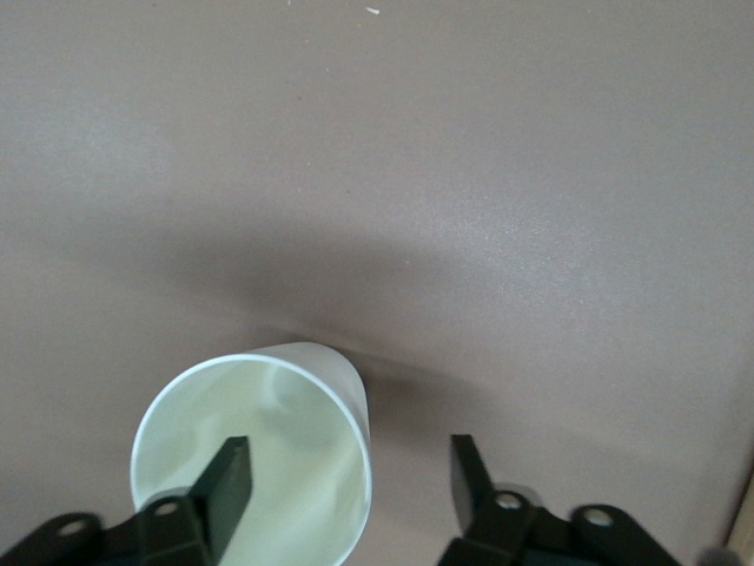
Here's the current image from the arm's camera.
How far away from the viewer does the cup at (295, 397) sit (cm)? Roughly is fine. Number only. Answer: 22
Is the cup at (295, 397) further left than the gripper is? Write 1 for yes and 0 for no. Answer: 1
